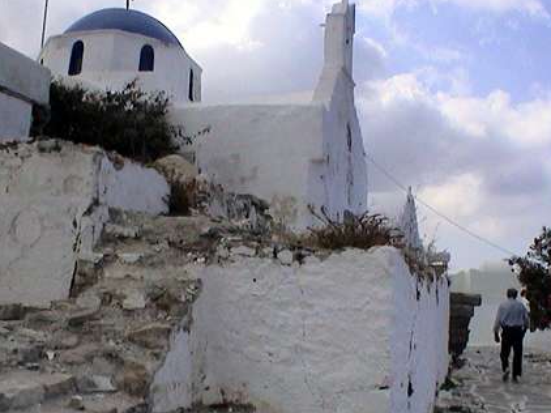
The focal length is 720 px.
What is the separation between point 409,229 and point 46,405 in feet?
37.7

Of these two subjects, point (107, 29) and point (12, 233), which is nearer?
point (12, 233)

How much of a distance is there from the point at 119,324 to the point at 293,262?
49.3 inches

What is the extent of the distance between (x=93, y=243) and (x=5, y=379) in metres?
1.68

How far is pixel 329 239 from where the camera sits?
16.9ft

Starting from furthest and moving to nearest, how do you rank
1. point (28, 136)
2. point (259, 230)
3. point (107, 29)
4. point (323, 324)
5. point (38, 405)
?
1. point (107, 29)
2. point (28, 136)
3. point (259, 230)
4. point (323, 324)
5. point (38, 405)

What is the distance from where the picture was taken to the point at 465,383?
10843 millimetres

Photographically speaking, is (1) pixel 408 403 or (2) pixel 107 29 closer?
(1) pixel 408 403

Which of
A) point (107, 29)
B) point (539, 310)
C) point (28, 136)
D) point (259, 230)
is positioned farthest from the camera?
point (107, 29)

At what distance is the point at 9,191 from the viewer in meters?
5.69

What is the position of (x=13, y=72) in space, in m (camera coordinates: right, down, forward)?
(-3.07, -1.57, 8.54)

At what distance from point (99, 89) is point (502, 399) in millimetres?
9055

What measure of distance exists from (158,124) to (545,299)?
23.3 ft

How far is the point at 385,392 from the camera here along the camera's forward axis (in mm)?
4683

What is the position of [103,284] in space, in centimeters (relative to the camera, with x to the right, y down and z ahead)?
(-123, 56, 522)

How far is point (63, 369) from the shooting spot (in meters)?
4.33

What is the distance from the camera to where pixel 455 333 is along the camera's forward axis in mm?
13644

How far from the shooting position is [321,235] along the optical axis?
5.22m

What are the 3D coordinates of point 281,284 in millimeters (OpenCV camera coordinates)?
(42, 542, 5044)

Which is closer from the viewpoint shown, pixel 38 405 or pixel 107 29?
pixel 38 405

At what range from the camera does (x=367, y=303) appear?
4813mm

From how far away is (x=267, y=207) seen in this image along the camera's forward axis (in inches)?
417

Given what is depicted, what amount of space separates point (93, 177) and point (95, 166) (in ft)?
0.27
